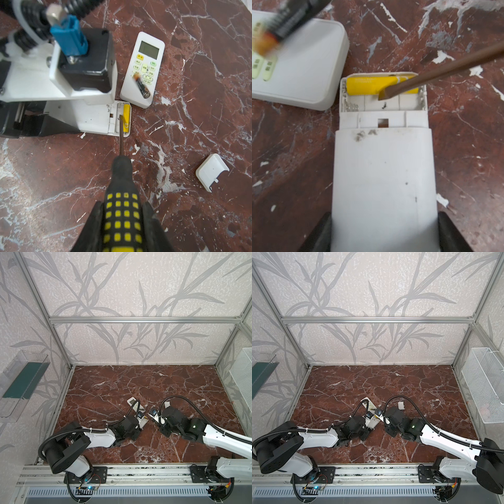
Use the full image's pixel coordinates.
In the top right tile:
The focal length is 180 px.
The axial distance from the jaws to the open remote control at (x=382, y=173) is 6 mm.
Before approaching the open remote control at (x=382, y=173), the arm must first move 2 mm to the left and 28 mm up.
